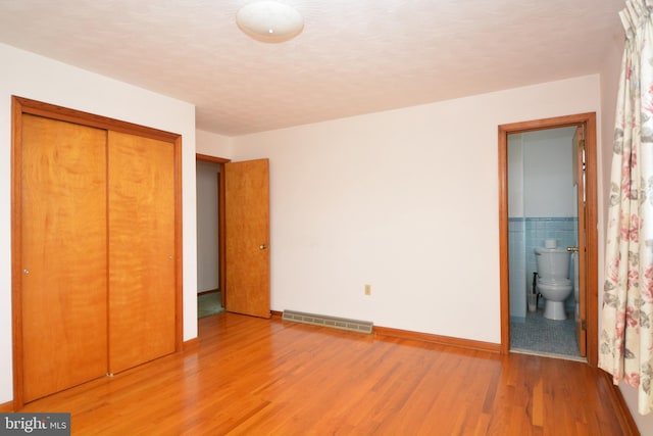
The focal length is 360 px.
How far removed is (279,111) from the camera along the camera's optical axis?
3842 millimetres

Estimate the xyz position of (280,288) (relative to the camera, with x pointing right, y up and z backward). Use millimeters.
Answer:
(-600, -910, -4617)

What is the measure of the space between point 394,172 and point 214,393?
2.63 meters

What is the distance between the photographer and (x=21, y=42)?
2.30 metres

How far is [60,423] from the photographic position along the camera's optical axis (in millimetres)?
2246

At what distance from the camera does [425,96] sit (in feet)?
11.2

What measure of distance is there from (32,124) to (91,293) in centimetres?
131

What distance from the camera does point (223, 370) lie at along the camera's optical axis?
2.96 meters

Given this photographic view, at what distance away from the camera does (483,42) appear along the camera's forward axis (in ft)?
7.73

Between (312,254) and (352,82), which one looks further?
(312,254)

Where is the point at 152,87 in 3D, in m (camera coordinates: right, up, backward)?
(-1.52, 1.14, -3.12)

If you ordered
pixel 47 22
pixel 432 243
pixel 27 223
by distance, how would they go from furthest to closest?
pixel 432 243 > pixel 27 223 > pixel 47 22

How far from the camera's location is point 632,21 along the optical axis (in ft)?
5.00

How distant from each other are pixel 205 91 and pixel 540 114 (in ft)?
9.76

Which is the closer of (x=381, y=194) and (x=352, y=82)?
(x=352, y=82)

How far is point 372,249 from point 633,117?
105 inches

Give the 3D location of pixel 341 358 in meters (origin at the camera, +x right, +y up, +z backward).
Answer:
(0.13, -1.25, -3.18)

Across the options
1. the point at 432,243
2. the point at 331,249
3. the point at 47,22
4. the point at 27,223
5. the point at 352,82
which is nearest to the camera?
the point at 47,22

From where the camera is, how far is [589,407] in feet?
7.64

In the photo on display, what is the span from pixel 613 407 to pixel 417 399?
4.09 feet

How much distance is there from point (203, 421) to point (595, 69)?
3.83 m

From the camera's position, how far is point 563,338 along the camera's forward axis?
11.9ft

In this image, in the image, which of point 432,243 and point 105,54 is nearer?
point 105,54
